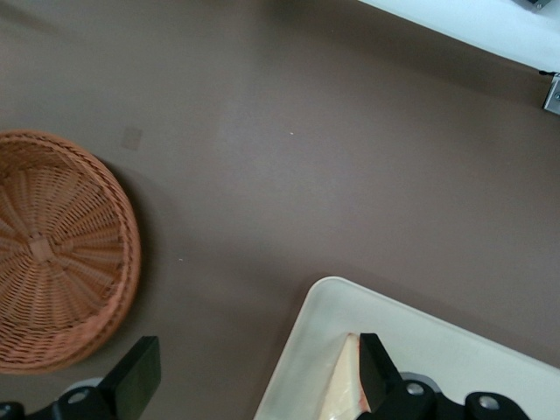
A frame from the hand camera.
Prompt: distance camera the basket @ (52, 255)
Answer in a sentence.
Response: Looking through the camera, the basket @ (52, 255) is about 451 mm away.

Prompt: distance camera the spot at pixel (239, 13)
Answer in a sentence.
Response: Looking through the camera, the spot at pixel (239, 13) is about 454 mm away.

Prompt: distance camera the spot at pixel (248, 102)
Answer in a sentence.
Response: Looking through the camera, the spot at pixel (248, 102) is about 454 mm away.

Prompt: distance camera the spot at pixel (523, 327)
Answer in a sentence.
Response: Looking through the camera, the spot at pixel (523, 327) is about 436 mm away.

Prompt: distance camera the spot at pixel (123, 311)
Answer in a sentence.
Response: Looking through the camera, the spot at pixel (123, 311) is about 401 mm away.

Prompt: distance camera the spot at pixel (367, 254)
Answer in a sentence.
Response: Looking through the camera, the spot at pixel (367, 254) is about 445 mm away.

